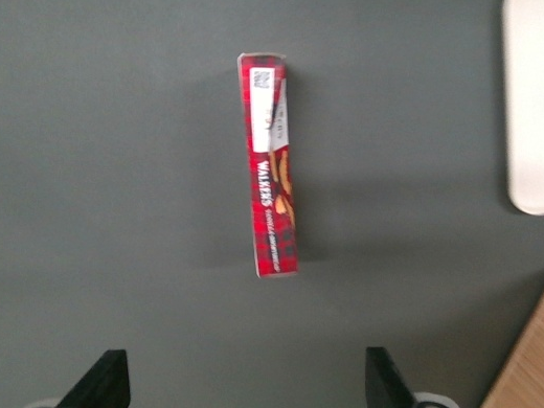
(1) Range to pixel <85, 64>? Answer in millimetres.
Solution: Roughly 455 millimeters.
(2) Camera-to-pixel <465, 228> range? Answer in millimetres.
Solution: Roughly 500 millimeters.
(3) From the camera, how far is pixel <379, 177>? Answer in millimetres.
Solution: Roughly 485 millimeters.
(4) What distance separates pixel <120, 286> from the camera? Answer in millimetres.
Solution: Roughly 523 millimeters.
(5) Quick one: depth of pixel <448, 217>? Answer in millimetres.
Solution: Roughly 497 millimeters.
